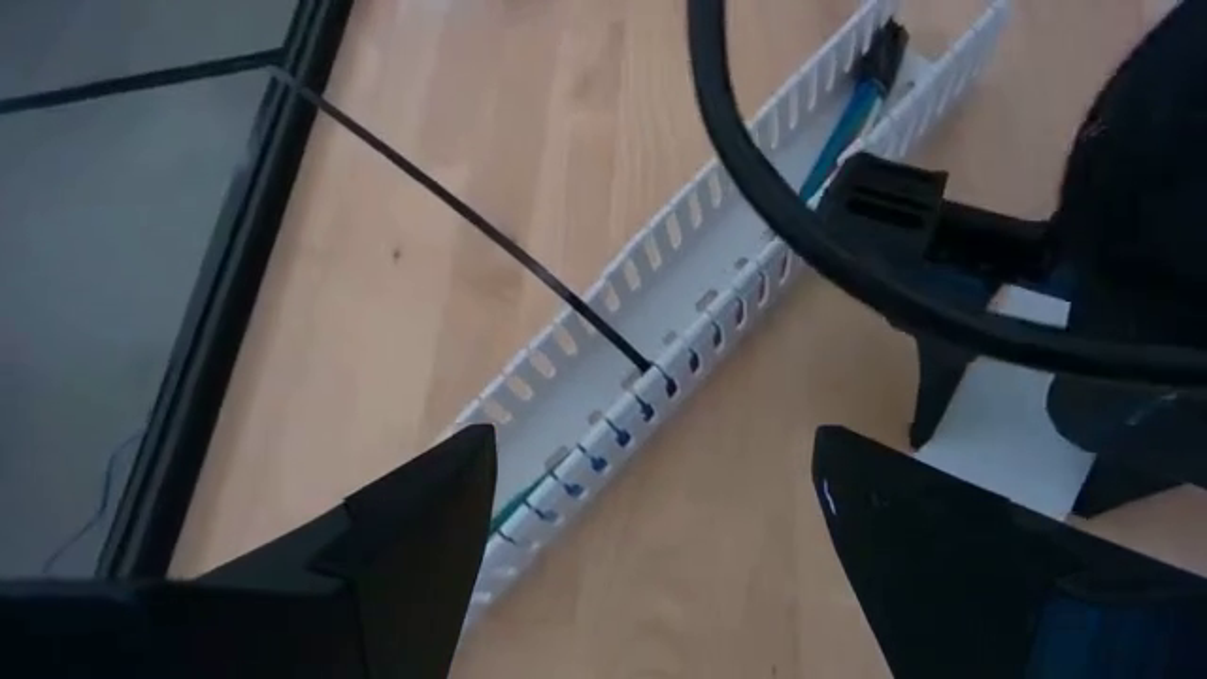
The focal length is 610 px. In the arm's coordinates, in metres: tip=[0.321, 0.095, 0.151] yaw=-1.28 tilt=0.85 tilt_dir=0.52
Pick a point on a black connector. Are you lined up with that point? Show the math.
Black connector: pixel (877, 66)
Where the gripper would land if lowered straight down: (733, 566)
Gap right in the picture: about 0.098 m
Gap up in the picture: about 0.237 m
Picture right, in the arm's axes = (cos(yaw), sin(yaw)) = (cos(-1.28), sin(-1.28)) = (0.287, -0.958)
Picture up, in the arm's axes = (-sin(yaw), cos(yaw)) = (0.958, 0.287)
Move = gap right * picture right + gap up * picture up = 0.098 * (0.287, -0.958) + 0.237 * (0.958, 0.287) = (0.255, -0.026) m
Goal = tip + move = (0.321, 0.095) + (0.255, -0.026) = (0.576, 0.069) m
Distance to move = sqrt(0.255^2 + (-0.026)^2) = 0.256 m
Lined up (within 0.02 m)? 0.256 >= 0.02, so no
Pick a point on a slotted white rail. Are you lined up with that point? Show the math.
Slotted white rail: pixel (698, 276)
Where the gripper would land if lowered straight down: (733, 566)
Gap right in the picture: about -0.004 m
Gap up in the picture: about 0.135 m
Picture right, in the arm's axes = (cos(yaw), sin(yaw)) = (cos(-1.28), sin(-1.28)) = (0.287, -0.958)
Picture up, in the arm's axes = (-sin(yaw), cos(yaw)) = (0.958, 0.287)
Move = gap right * picture right + gap up * picture up = -0.004 * (0.287, -0.958) + 0.135 * (0.958, 0.287) = (0.128, 0.043) m
Goal = tip + move = (0.321, 0.095) + (0.128, 0.043) = (0.449, 0.138) m
Distance to move = sqrt(0.128^2 + 0.043^2) = 0.135 m
Lined up (within 0.02 m)? 0.135 >= 0.02, so no
